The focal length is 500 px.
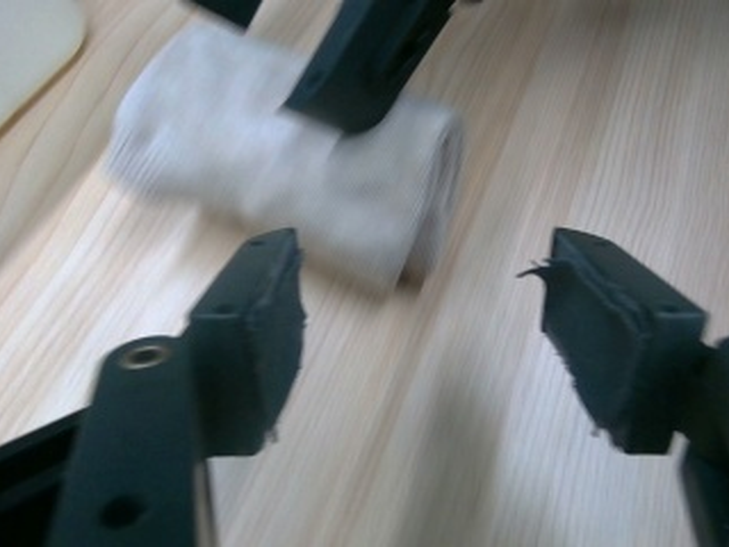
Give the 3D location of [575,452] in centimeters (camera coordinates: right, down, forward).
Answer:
(5.4, 4.5, 12.2)

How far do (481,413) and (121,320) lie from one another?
108 mm

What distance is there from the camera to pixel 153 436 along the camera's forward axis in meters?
0.06

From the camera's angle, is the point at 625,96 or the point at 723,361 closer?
the point at 723,361

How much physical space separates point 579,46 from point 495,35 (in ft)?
0.11

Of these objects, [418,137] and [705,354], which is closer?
[705,354]

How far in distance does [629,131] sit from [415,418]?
0.408 feet

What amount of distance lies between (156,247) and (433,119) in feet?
0.32

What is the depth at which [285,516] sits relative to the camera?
0.401 ft

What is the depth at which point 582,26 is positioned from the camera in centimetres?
19.4

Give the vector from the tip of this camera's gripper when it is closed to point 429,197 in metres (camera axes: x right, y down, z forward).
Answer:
(0.002, -0.023, 0.024)

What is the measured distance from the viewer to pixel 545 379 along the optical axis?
0.431 ft

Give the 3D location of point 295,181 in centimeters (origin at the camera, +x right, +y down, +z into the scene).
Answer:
(-1.9, -2.5, 13.5)

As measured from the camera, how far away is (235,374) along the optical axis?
0.07 metres

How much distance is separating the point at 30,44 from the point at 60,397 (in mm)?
133

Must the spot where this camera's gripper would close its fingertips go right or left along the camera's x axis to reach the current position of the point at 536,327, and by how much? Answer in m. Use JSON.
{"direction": "right", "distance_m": 0.033}

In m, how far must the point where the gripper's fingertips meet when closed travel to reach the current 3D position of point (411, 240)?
0.03

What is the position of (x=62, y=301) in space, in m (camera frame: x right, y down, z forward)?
(-0.092, 0.009, 0.156)

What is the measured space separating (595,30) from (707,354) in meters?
0.17

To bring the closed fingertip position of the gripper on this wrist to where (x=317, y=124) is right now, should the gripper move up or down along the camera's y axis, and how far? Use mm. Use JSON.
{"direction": "up", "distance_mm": 42}

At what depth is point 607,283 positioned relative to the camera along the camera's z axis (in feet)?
0.26

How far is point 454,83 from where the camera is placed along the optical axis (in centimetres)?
18.5

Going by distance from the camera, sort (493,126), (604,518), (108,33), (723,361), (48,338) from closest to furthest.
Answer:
(723,361) → (604,518) → (48,338) → (493,126) → (108,33)

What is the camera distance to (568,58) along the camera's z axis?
186 millimetres

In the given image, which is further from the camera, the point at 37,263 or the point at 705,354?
the point at 37,263

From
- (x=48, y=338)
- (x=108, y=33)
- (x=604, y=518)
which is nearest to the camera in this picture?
(x=604, y=518)

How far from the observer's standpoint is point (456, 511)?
0.390 feet
